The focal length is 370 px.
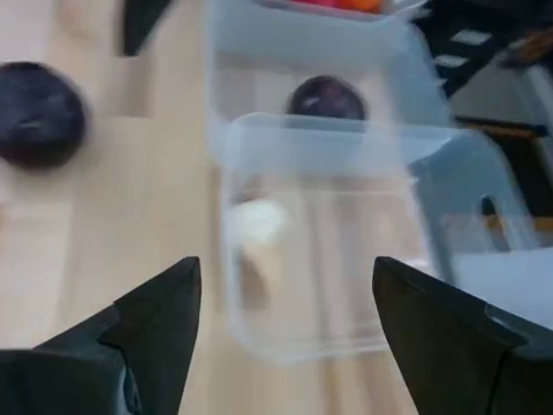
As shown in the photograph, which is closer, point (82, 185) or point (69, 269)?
point (69, 269)

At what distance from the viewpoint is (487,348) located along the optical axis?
0.063m

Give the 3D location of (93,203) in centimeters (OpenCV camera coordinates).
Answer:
(-12.6, -0.3, 24.9)

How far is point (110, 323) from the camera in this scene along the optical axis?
2.58 inches

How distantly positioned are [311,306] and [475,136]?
163 millimetres

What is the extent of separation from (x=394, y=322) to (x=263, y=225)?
0.174 m

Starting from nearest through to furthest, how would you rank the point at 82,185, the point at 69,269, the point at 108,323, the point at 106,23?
the point at 108,323, the point at 69,269, the point at 82,185, the point at 106,23

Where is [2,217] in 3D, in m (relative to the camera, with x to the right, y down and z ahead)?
(-0.176, 0.006, 0.227)

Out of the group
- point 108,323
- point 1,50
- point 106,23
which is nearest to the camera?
point 108,323

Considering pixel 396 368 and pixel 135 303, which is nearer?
pixel 135 303

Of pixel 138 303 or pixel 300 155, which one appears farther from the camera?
pixel 300 155

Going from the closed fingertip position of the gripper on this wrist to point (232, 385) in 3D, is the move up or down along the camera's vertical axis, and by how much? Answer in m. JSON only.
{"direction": "down", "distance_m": 0.090}

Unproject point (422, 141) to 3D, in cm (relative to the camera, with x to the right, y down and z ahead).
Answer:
(10.6, -4.8, 28.0)

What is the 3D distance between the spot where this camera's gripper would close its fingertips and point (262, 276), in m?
0.158

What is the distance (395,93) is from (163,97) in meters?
0.216

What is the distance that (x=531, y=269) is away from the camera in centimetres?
24.4

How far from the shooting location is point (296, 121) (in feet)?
0.790

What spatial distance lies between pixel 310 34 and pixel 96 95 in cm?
18.6

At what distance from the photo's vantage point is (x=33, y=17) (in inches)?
11.70

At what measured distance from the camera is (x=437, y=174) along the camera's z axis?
30.9 cm

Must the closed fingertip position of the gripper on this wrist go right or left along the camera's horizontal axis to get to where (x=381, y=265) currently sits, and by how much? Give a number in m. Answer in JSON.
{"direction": "right", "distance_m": 0.025}

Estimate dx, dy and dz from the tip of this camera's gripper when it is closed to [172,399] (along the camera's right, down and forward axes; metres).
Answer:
(-0.026, 0.022, -0.030)

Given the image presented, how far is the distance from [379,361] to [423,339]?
0.203 metres

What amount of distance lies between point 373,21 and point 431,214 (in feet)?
0.566

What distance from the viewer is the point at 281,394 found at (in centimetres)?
23.5

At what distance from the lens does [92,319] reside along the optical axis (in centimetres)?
6.7

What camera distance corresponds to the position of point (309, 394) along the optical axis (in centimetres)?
24.0
